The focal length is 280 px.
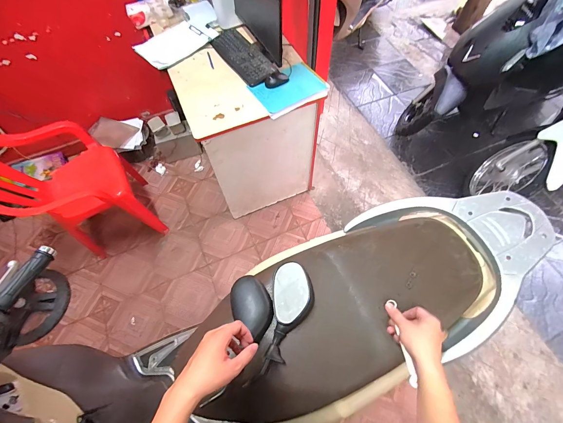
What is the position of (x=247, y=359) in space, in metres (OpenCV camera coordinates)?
(-0.056, 0.243, 0.458)

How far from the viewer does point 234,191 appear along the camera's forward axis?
4.675ft

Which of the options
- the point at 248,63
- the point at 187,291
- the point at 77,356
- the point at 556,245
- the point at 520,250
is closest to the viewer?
the point at 520,250

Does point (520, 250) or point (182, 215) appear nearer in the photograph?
point (520, 250)

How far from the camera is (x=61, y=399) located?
0.640 metres

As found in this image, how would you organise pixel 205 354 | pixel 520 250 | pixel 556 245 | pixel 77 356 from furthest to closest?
pixel 556 245, pixel 77 356, pixel 520 250, pixel 205 354

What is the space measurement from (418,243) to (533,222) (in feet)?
0.860

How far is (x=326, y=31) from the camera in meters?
1.544

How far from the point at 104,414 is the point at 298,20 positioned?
1804mm

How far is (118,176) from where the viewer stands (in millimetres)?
1421

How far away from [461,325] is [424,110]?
5.644 feet

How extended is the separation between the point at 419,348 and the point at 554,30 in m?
1.755

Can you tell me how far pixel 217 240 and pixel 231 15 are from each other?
1137mm

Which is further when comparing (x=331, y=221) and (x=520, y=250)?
(x=331, y=221)

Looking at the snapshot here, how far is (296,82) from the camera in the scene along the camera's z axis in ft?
3.823

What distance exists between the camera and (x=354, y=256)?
2.105 ft

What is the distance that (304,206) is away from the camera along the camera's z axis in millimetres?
1712

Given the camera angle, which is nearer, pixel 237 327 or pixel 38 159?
pixel 237 327

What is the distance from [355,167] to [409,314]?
1427 mm

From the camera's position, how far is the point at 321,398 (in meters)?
0.586

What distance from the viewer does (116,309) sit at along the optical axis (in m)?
1.453

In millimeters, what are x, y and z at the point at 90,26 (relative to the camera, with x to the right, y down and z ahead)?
(-978, -945, 1429)

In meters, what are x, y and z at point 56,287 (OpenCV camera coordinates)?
(-1.188, 0.402, 1.474)
